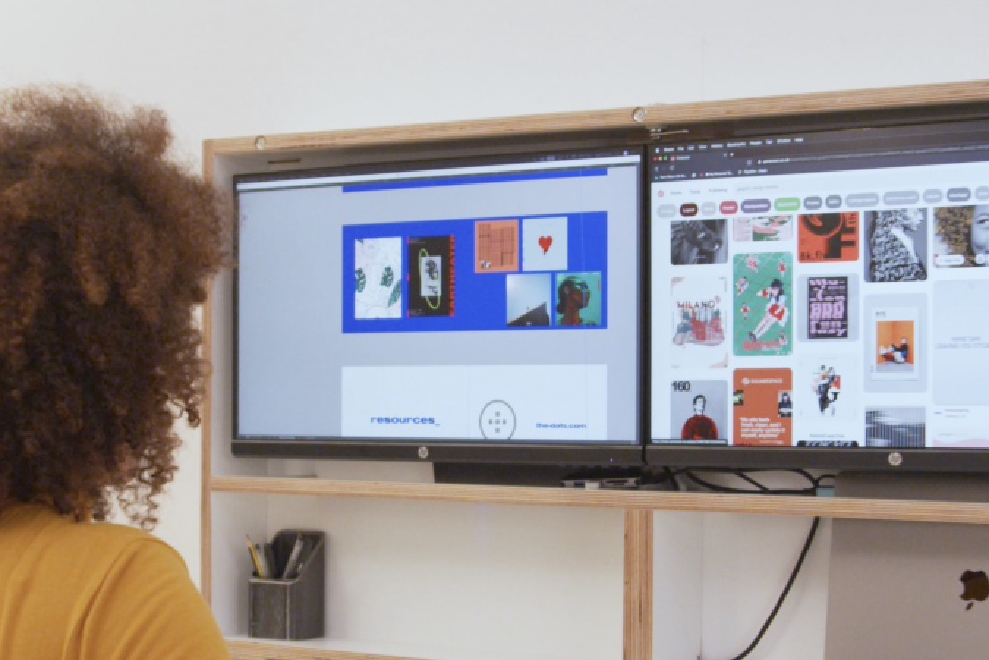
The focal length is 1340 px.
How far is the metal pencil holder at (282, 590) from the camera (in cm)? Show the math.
Opposite edges: (286, 530), (286, 640)
Actual size ≈ 15.6 cm
Apparent size = 640 − 530 = 110 px
Depth = focal length × actual size / apparent size = 1340 × 15.6 / 110 = 190.0 cm
